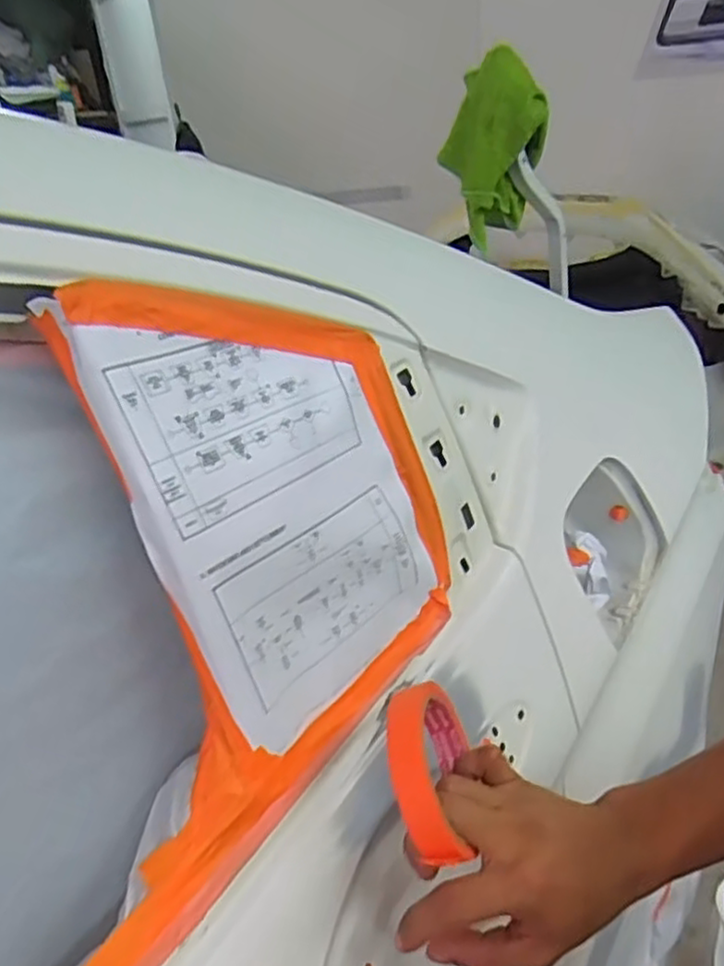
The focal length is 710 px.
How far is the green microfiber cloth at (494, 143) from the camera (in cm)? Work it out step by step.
Edge pixels: (524, 62), (470, 236)
Physical size ~ 22.4 cm
Size in pixels = sqrt((524 - 470)**2 + (236 - 62)**2) = 182 px
Distance from the camera = focal length * physical size / size in pixels = 710 * 22.4 / 182 = 87.4 cm
